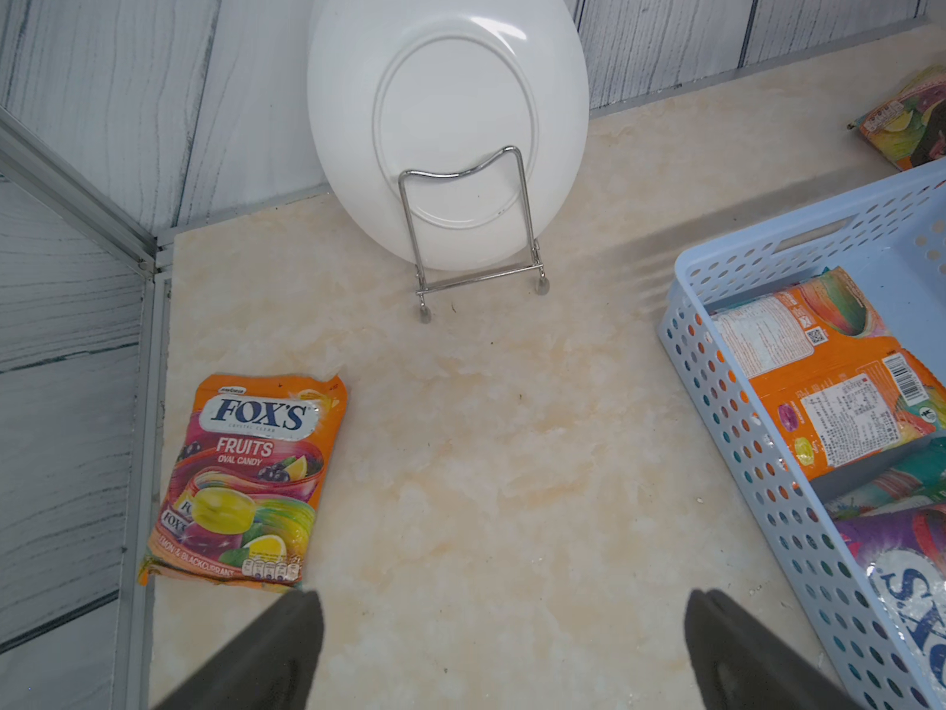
how to center the jaws on the white plate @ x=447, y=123? left or right, up or down, how much

left: 1.1 inches, up: 4.3 inches

In which direction and by how much should the end effector translate sideways to align with the teal bag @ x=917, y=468?

right: 11.9 inches

